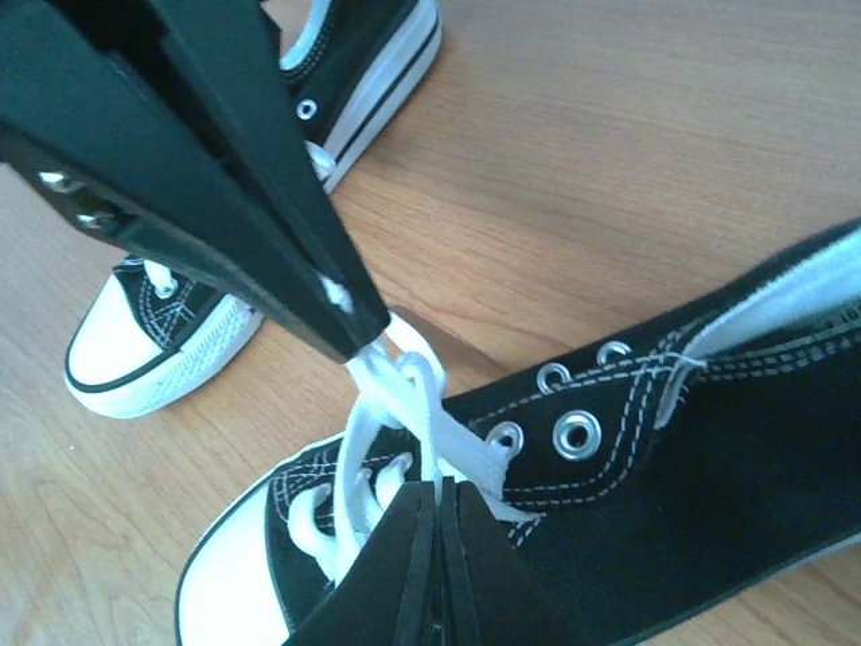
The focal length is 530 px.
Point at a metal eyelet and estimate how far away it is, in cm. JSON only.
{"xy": [579, 427], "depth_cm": 11.0}
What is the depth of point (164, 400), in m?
0.242
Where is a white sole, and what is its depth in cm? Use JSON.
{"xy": [401, 63], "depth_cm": 23.9}
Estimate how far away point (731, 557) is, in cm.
11.6
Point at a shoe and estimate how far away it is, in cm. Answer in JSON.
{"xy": [159, 330], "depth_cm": 22.6}
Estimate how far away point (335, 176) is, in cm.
25.2
